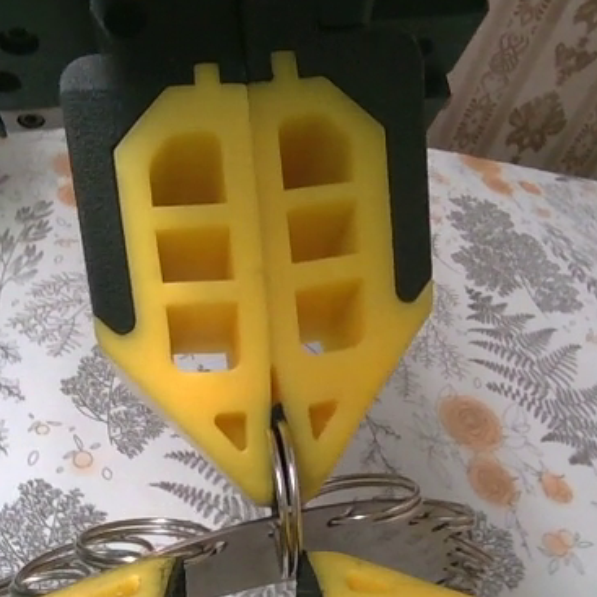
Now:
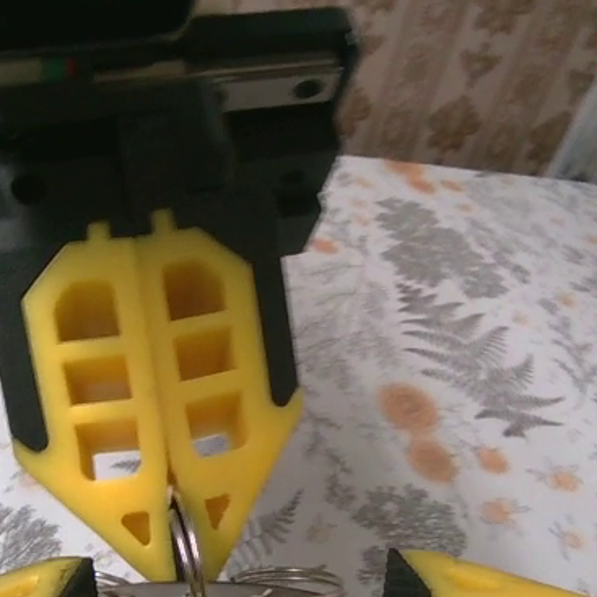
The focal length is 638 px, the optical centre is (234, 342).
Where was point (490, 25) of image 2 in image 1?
[590, 18]
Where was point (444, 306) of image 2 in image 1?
[515, 317]
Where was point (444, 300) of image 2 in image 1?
[515, 310]
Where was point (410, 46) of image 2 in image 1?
[502, 35]
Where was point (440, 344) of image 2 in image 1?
[507, 357]
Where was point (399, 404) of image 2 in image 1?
[461, 418]
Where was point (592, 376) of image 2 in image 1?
out of view
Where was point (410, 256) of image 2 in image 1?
[482, 260]
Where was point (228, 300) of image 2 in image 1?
moved
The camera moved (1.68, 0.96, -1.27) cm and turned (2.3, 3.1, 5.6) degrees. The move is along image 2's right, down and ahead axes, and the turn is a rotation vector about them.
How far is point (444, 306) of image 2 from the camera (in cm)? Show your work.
Match in image 1: (515, 317)
Lens distortion: small
Without the rotation = (515, 317) rotated by (-2.3, -3.1, -5.6) degrees = (472, 318)
Disparity in x = 472 − 444 = 28 px
Pixels from centre = 472 − 234 = 238 px
Depth = (focal length × move right − pixels from centre × move ahead) / disparity = (638 × 1.68 − 238 × (-1.27)) / 28 = (1071.84 − (-302.26)) / 28 = 1374.1 / 28 = 49.1 cm
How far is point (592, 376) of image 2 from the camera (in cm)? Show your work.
Match in image 1: out of view, so can't triangulate
Estimated depth ≈ 45.2 cm
